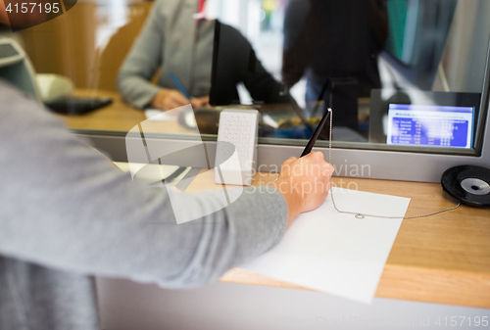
<question>How far from the camera would you say the pen at pixel (317, 133) is in inches?</question>
<answer>29.4 inches.</answer>
<question>Please estimate how far the pen at pixel (317, 133) lies from the computer monitor at pixel (430, 125). I need it in inches.</question>
<answer>9.7 inches.</answer>
<question>Let me check the distance from the spot at (50, 130) to the spot at (295, 63). I need it in inches.</question>
<answer>23.3 inches.</answer>
<question>The spot at (34, 193) and the spot at (243, 79): distance in inches?</question>
<answer>22.4 inches.</answer>
<question>camera to the spot at (34, 193) distance pls
I need it in inches.</question>
<answer>18.2 inches.</answer>
<question>Distance of the spot at (295, 63) from the lens in inches?</question>
<answer>37.7 inches.</answer>
<question>Looking at this photo, is the computer monitor at pixel (430, 125) farther from the camera than the spot at (50, 130)? Reply YES or NO.</question>
<answer>YES.</answer>
<question>The spot at (243, 79) is how far from the camera in inches?</question>
<answer>37.5 inches.</answer>
